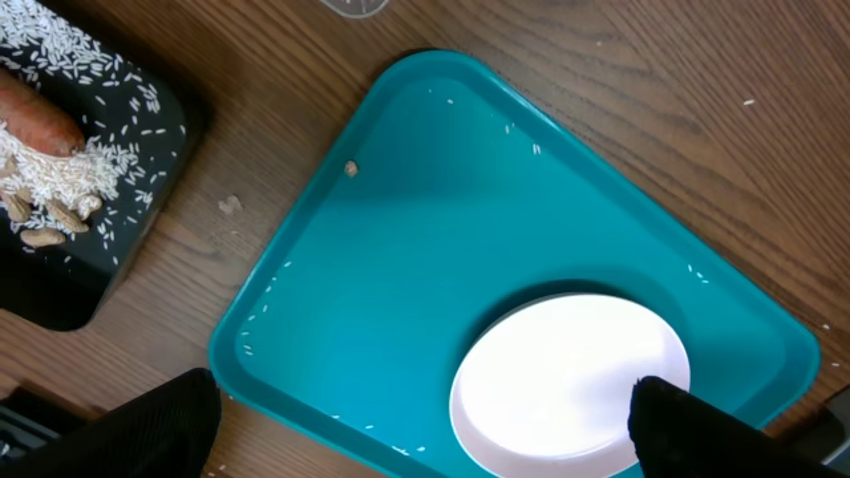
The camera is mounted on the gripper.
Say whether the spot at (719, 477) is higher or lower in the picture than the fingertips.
The spot at (719, 477) is lower in the picture.
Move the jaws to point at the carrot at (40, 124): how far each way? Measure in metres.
0.224 m left and 0.024 m up, then it's aligned.
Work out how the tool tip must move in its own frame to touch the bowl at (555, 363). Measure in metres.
Measured from the fingertips in the gripper frame, the bowl at (555, 363) lies 0.104 m right, 0.167 m down and 0.196 m forward.
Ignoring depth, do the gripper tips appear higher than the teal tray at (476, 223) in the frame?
No.
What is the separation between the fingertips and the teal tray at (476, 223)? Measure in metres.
Estimated at 0.214 m.
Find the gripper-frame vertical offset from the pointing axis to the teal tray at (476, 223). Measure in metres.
The up/down offset of the teal tray at (476, 223) from the tool axis, in the gripper's own frame, is 0.050 m down.
